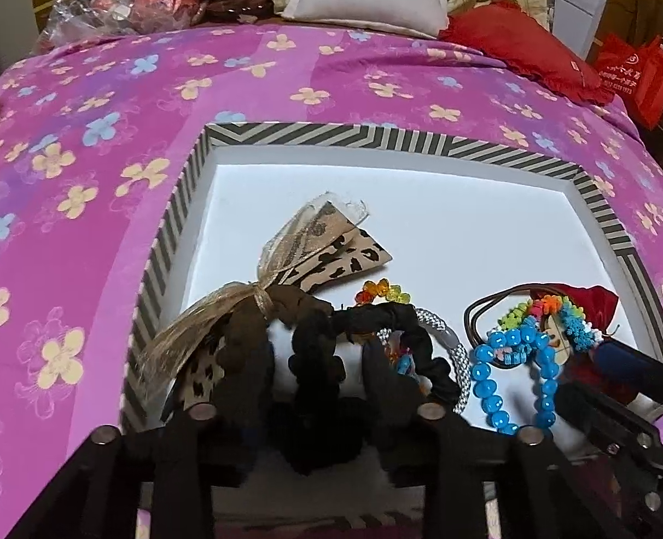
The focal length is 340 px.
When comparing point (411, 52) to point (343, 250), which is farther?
point (411, 52)

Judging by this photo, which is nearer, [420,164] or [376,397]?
[376,397]

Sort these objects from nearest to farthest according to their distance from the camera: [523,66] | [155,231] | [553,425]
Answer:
1. [553,425]
2. [155,231]
3. [523,66]

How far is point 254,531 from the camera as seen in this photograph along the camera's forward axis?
110 mm

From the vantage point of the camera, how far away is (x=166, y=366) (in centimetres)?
11.7

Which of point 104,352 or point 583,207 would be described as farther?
point 583,207

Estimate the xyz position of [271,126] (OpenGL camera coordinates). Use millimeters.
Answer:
(-41, 98, -213)

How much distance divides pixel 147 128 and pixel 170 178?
0.09 meters

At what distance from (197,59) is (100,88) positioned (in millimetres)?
142

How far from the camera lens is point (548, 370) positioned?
0.481 feet

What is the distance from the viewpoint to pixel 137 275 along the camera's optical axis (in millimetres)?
177

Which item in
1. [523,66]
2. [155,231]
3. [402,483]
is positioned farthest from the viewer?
[523,66]

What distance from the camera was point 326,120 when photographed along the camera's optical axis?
0.29 m

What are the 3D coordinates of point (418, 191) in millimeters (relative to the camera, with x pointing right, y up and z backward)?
(64, 56, -236)

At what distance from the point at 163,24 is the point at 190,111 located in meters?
0.53

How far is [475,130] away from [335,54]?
19.0 centimetres

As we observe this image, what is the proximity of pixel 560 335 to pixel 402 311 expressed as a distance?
11.0cm

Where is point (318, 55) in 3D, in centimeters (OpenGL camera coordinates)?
(-1.4, 26.0, -34.9)

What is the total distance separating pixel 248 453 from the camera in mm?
70

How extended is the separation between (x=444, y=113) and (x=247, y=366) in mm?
340

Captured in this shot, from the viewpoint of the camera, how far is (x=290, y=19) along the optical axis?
0.63 meters

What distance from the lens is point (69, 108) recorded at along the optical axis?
0.29 meters

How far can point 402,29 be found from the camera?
2.073 feet
